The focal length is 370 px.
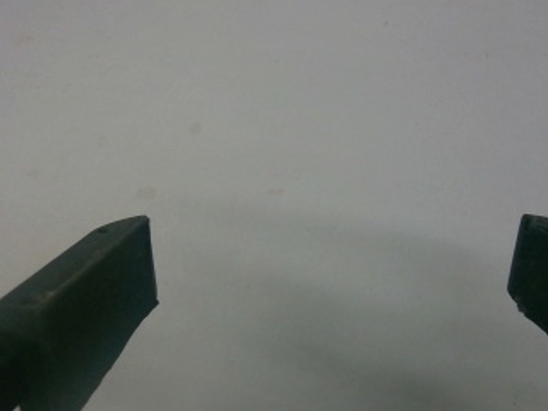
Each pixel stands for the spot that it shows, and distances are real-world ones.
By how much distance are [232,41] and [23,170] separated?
0.465 ft

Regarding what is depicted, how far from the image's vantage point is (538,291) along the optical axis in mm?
78

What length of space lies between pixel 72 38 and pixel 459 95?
25.5 centimetres

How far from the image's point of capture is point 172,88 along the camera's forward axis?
0.22 m

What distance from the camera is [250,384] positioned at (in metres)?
0.12

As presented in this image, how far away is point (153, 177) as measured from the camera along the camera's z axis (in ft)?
0.59

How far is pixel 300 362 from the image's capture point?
127 millimetres

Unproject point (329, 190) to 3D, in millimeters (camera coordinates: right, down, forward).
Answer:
(25, -7, 167)

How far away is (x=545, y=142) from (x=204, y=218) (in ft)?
0.54

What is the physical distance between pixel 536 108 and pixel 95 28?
28.6cm

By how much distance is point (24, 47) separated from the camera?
0.26 m

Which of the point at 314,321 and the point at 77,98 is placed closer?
the point at 314,321

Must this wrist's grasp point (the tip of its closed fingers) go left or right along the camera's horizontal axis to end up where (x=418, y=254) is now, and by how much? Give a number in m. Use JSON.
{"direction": "right", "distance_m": 0.042}

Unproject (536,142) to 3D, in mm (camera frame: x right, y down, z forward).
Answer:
(127, -30, 172)

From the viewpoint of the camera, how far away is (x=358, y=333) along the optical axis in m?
0.13

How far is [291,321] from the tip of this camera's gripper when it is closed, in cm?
4.3

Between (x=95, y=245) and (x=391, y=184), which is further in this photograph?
(x=391, y=184)

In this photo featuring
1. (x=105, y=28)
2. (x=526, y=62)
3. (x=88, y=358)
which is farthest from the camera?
(x=105, y=28)

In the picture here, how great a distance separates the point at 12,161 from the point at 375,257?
18.6 cm

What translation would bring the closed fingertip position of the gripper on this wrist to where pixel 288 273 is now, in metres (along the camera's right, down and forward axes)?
(-0.010, 0.020, 0.034)

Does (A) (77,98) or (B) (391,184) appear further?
(A) (77,98)

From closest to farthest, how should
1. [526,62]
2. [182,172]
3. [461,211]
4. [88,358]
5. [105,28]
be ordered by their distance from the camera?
[88,358] < [461,211] < [182,172] < [526,62] < [105,28]

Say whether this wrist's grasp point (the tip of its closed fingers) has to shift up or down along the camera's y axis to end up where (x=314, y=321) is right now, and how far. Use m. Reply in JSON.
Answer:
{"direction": "down", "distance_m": 0.035}

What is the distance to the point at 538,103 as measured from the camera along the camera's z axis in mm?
187

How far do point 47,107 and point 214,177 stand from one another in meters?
0.12

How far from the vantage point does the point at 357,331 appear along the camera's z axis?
0.428 ft

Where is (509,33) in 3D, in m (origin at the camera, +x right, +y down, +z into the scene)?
(0.148, -0.108, 0.224)
